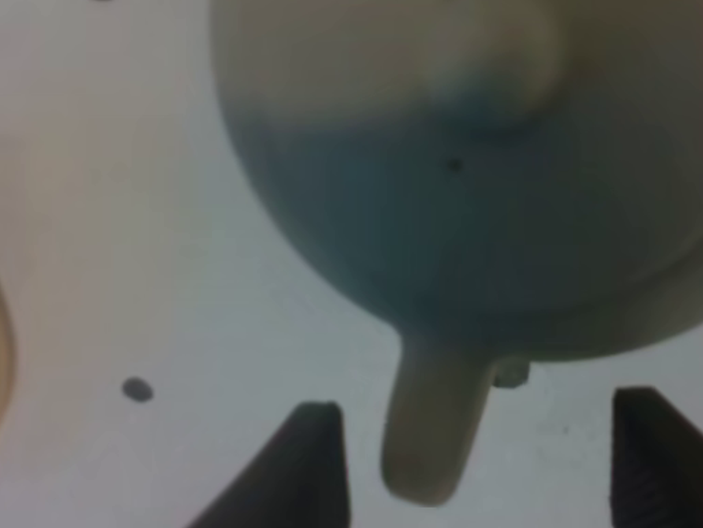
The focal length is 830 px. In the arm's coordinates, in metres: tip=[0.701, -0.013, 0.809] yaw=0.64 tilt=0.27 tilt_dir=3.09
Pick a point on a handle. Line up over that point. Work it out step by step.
Handle: at (443, 379)
Where the gripper would land: (498, 310)
Error right in the image ≈ -0.012 m
Error up in the image ≈ -0.016 m
Image right, in the arm's axes = (cos(yaw), sin(yaw)) = (cos(0.64), sin(0.64)) = (0.802, 0.597)
Image up, in the arm's axes = (-sin(yaw), cos(yaw)) = (-0.597, 0.802)
Move = error right × image right + error up × image up = -0.012 × (0.802, 0.597) + (-0.016) × (-0.597, 0.802) = (0.000, -0.020) m
New position = tip + move = (0.701, -0.013) + (0.000, -0.020) = (0.701, -0.033) m
Distance to move = √(0.000² + (-0.020)²) = 0.02000 m
Lined up before the move (within 0.02 m)? 0.02000 ≥ 0.02, so no
